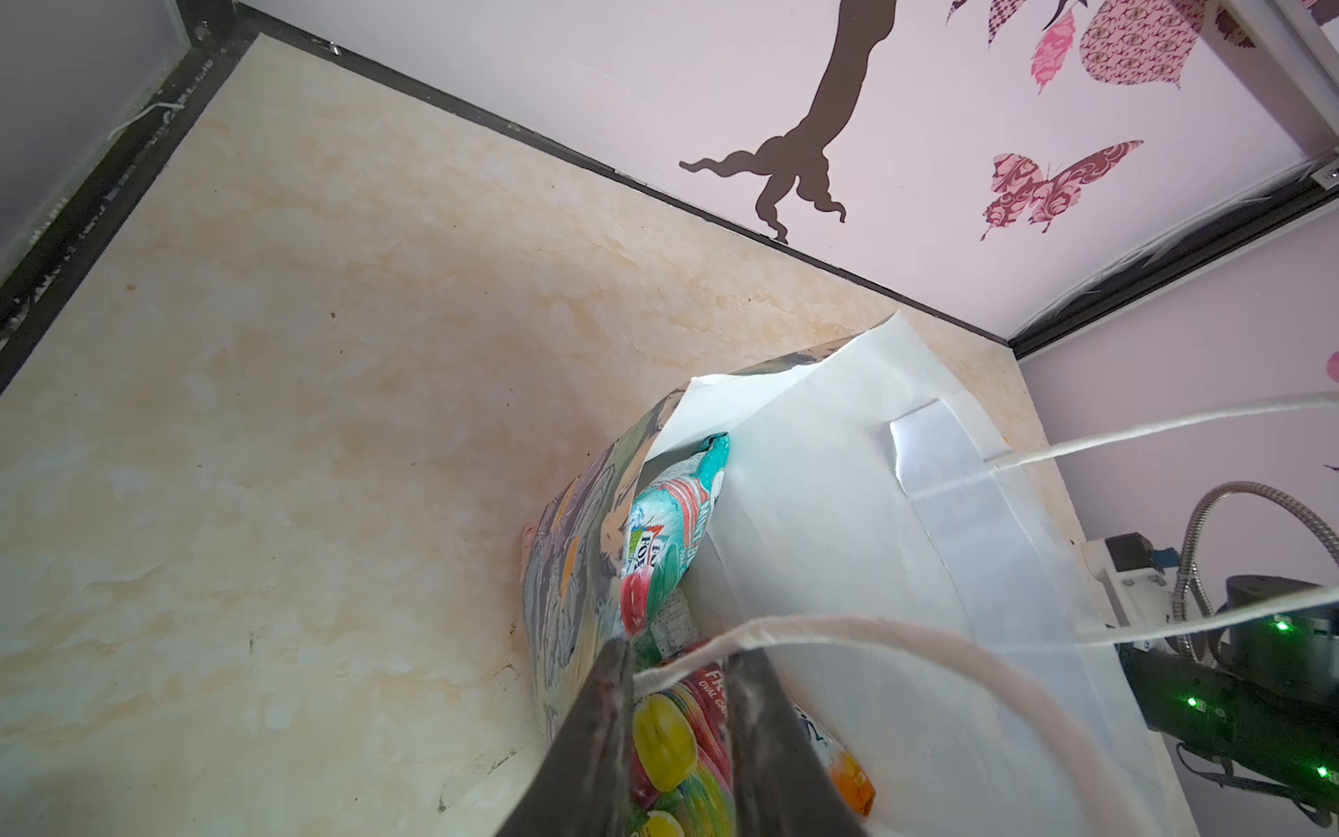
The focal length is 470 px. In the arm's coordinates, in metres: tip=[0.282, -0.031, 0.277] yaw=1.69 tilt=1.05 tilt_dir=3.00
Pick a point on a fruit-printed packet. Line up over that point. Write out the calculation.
Fruit-printed packet: at (671, 507)
Going straight down, the gripper lands at: (673, 668)
Error right in the picture ~ 0.059 m
Error up in the picture ~ 0.080 m
Picture right, in the arm's axes = (cos(yaw), sin(yaw)) = (cos(1.69), sin(1.69)) = (-0.119, 0.993)
Picture up, in the arm's axes = (-sin(yaw), cos(yaw)) = (-0.993, -0.119)
Move = error right * picture right + error up * picture up = 0.059 * (-0.119, 0.993) + 0.080 * (-0.993, -0.119) = (-0.086, 0.049) m
Target = tip + move = (0.282, -0.031) + (-0.086, 0.049) = (0.196, 0.018) m
Distance to move = sqrt((-0.086)**2 + 0.049**2) = 0.099 m
Lined up to begin with (within 0.02 m)? 0.099 >= 0.02, so no
